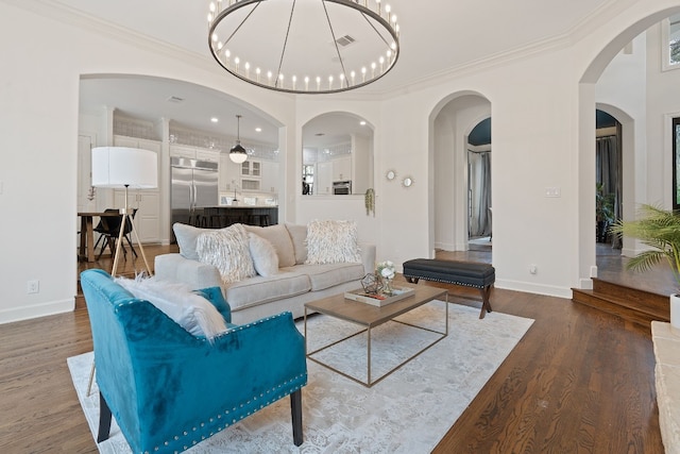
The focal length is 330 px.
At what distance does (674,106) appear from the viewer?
504 centimetres

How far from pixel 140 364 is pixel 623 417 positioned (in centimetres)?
225

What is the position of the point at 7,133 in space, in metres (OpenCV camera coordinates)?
(-3.08, -0.87, 3.07)

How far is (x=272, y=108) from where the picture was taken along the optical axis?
538cm

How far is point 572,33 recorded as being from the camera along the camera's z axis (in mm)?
3836

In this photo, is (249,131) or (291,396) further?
(249,131)

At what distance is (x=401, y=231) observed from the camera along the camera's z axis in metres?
5.59

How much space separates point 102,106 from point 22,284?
16.4 feet

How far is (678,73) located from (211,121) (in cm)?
867

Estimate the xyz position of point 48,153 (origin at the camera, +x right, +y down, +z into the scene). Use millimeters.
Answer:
(-2892, -727, 3287)

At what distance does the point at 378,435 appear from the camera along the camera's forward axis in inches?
61.6

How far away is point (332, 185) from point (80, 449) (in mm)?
9083

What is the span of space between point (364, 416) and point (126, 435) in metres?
1.06

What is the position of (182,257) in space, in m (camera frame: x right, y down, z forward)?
(-1.38, 0.27, 2.90)

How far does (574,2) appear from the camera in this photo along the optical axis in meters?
3.33

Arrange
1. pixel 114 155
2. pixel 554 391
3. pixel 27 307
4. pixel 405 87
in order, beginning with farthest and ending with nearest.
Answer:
pixel 405 87, pixel 27 307, pixel 114 155, pixel 554 391

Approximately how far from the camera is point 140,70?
3889mm

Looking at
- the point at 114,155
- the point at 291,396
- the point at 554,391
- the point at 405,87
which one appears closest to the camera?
the point at 291,396

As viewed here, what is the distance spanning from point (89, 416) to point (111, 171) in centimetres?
171

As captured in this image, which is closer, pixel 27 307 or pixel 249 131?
pixel 27 307

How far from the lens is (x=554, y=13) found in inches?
139

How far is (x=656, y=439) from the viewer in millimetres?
1536
